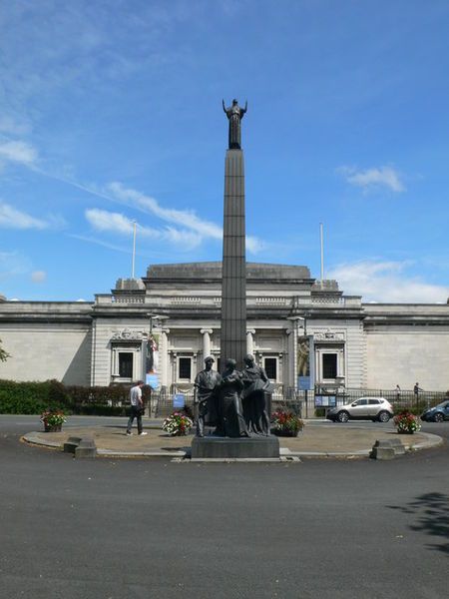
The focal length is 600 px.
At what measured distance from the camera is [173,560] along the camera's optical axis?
6.41 m

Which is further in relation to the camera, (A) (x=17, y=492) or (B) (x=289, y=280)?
(B) (x=289, y=280)

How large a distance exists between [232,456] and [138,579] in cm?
827

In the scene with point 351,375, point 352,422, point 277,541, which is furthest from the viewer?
point 351,375

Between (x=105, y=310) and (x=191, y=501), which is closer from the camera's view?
(x=191, y=501)

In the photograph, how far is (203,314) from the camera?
160 ft

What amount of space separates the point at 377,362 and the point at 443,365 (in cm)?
553

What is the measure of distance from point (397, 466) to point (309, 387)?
2657cm

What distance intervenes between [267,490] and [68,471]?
4518 millimetres

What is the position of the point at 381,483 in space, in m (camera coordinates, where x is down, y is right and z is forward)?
(3.38, 2.89, 11.09)

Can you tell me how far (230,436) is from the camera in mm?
14359

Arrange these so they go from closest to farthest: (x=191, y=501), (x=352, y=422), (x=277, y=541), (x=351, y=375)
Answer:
(x=277, y=541)
(x=191, y=501)
(x=352, y=422)
(x=351, y=375)

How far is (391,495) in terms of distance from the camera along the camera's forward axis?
32.7 feet

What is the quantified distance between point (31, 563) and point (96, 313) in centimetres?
4386

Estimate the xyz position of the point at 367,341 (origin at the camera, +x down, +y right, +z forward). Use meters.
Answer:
(3.64, 12.29, 51.78)

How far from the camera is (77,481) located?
11234mm

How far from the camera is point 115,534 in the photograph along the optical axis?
24.3 feet

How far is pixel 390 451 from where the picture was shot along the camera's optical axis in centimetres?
1456

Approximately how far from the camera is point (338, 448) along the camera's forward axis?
16.6m

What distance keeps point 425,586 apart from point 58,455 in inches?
448

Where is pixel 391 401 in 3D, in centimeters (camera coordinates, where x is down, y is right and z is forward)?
(777, 1270, 4584)

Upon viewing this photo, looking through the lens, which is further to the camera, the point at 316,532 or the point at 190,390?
the point at 190,390

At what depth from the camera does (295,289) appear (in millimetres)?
52969
